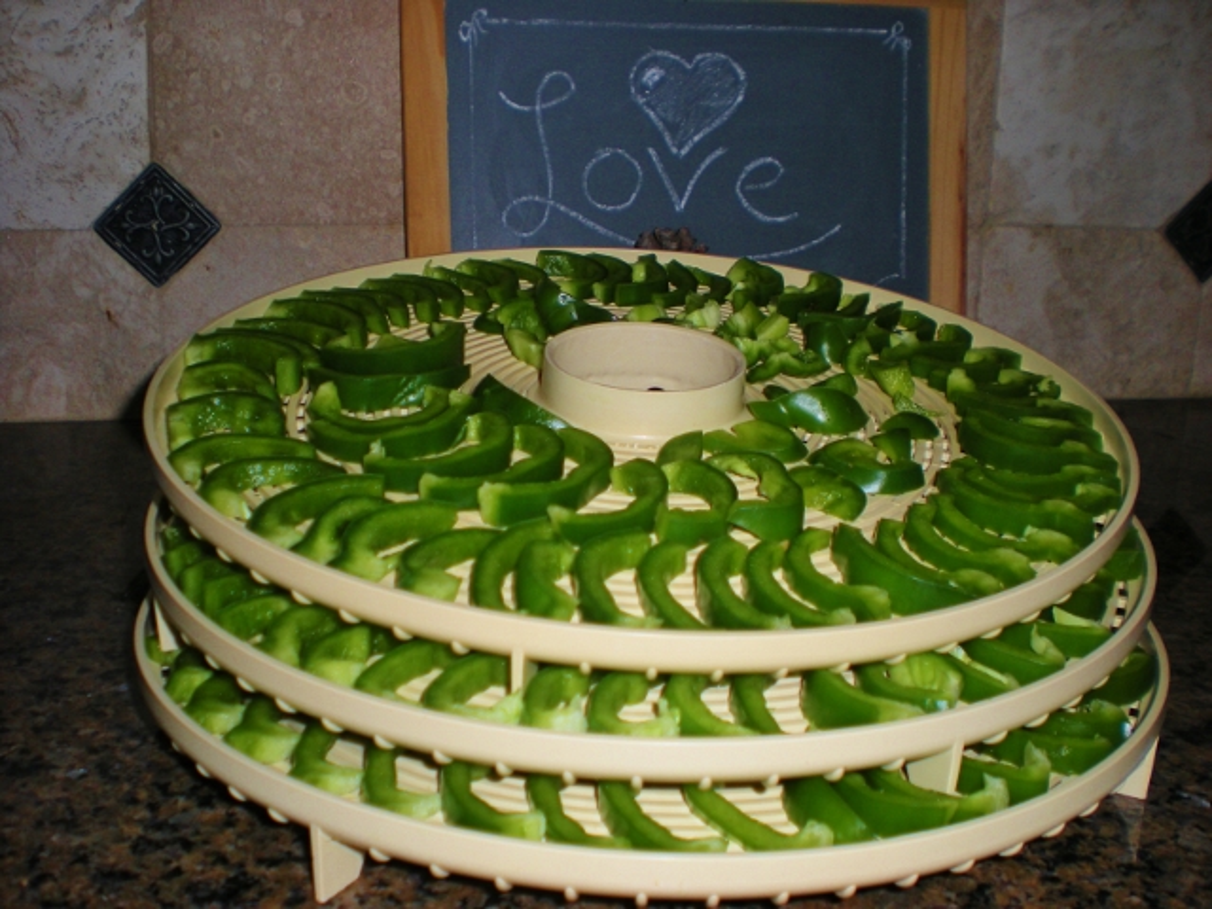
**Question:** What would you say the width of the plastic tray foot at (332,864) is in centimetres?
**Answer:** 1.6 centimetres

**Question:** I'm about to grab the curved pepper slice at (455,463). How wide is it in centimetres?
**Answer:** 1.8 centimetres

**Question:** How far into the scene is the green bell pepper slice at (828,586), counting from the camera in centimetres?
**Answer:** 56.2 centimetres

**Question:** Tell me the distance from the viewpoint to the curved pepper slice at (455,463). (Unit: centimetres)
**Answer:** 60.4 centimetres

